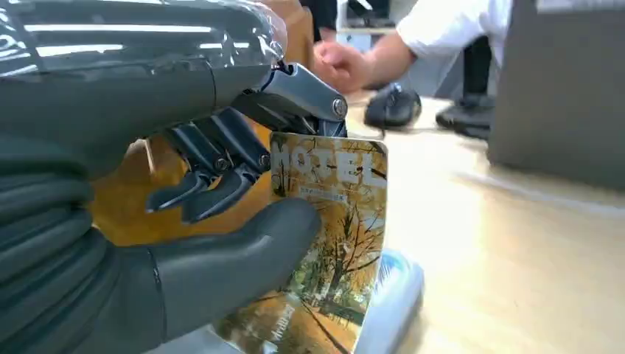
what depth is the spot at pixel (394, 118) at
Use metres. 0.398 metres
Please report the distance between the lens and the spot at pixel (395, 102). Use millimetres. 399 millimetres
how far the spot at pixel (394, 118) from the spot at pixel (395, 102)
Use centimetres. 2.0 centimetres
